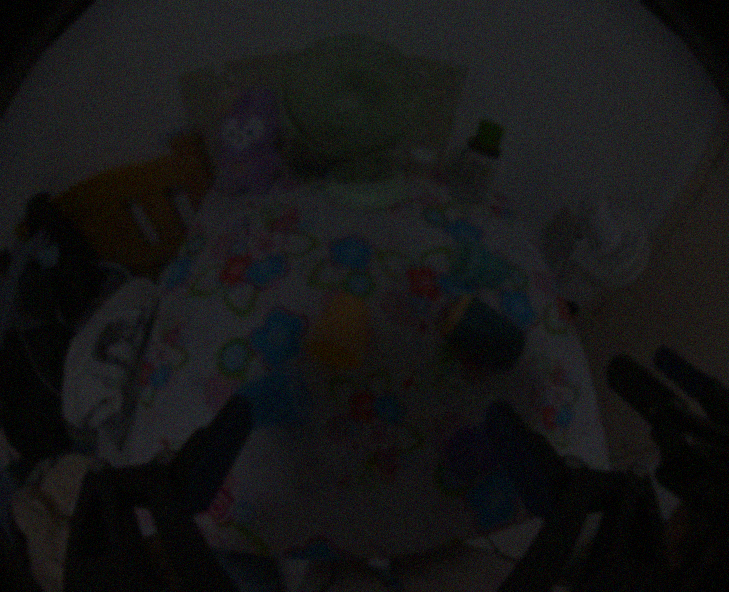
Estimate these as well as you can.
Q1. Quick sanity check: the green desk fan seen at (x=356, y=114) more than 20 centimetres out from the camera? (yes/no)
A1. Yes.

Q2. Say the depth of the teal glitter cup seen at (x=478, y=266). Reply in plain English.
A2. I'd estimate 38 centimetres.

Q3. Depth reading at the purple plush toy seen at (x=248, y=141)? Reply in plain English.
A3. The purple plush toy seen at (x=248, y=141) sits about 42 centimetres away.

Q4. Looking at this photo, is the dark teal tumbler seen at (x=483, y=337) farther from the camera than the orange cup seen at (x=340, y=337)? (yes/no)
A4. Yes.

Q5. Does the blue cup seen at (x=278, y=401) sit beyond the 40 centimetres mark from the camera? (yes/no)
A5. No.

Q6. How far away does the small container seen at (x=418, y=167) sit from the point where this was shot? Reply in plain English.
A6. That's 53 centimetres.

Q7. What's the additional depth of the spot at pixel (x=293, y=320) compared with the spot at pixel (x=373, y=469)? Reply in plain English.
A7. Estimated 9 centimetres.

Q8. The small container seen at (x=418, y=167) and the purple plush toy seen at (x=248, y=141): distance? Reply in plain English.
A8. approx 35 centimetres

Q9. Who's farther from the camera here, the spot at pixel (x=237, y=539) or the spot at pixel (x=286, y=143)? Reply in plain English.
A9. Farther: the spot at pixel (x=286, y=143)

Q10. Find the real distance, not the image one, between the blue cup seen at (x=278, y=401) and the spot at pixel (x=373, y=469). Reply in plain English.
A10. I get 13 centimetres.

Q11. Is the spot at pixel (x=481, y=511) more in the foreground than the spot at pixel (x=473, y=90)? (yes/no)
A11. Yes.

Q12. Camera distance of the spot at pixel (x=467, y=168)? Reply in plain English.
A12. Somewhere near 48 centimetres.

